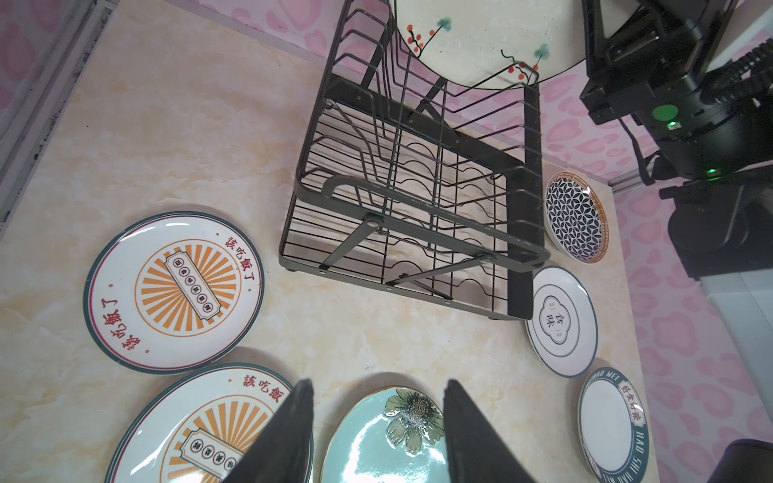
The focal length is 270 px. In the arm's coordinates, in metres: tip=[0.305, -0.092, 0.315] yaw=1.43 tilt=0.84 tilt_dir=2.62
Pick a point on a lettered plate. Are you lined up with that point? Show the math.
Lettered plate: at (194, 431)
Spot straight below the gripper: (291, 346)
Error right in the picture ~ -0.099 m
Error up in the picture ~ -0.086 m
Picture right, in the arm's axes = (cos(yaw), sin(yaw)) = (cos(1.43), sin(1.43)) = (0.140, 0.990)
Picture up, in the arm's axes = (-sin(yaw), cos(yaw)) = (-0.990, 0.140)
Move = error right * picture right + error up * picture up = -0.099 * (0.140, 0.990) + (-0.086) * (-0.990, 0.140) = (0.071, -0.110) m
Goal = tip + move = (0.305, -0.092) + (0.071, -0.110) = (0.376, -0.202) m
Length of the move = sqrt(0.071**2 + (-0.110)**2) = 0.131 m
Lined up (within 0.02 m)? 0.131 >= 0.02, so no
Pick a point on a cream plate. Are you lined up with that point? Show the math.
Cream plate: at (173, 294)
Spot straight below the gripper: (291, 346)
Error right in the picture ~ -0.143 m
Error up in the picture ~ 0.059 m
Picture right, in the arm's axes = (cos(yaw), sin(yaw)) = (cos(1.43), sin(1.43)) = (0.140, 0.990)
Picture up, in the arm's axes = (-sin(yaw), cos(yaw)) = (-0.990, 0.140)
Move = error right * picture right + error up * picture up = -0.143 * (0.140, 0.990) + 0.059 * (-0.990, 0.140) = (-0.078, -0.133) m
Goal = tip + move = (0.305, -0.092) + (-0.078, -0.133) = (0.227, -0.225) m
Length of the move = sqrt((-0.078)**2 + (-0.133)**2) = 0.154 m
Lined up (within 0.02 m)? 0.154 >= 0.02, so no
